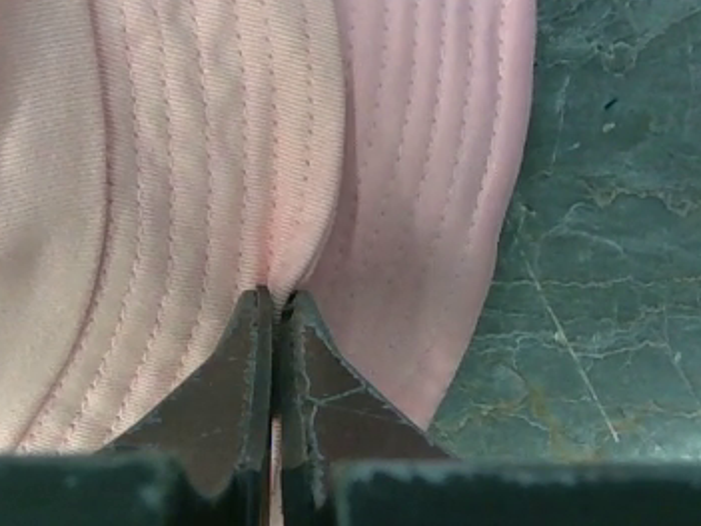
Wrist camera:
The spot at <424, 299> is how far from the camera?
About 16.7 cm.
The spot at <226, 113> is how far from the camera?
Around 14.0 cm.
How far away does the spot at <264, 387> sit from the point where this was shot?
About 10.0 cm.
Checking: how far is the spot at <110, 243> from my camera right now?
Looks like 13.2 cm.
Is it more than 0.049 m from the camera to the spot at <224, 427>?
yes
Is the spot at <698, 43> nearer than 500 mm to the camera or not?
yes
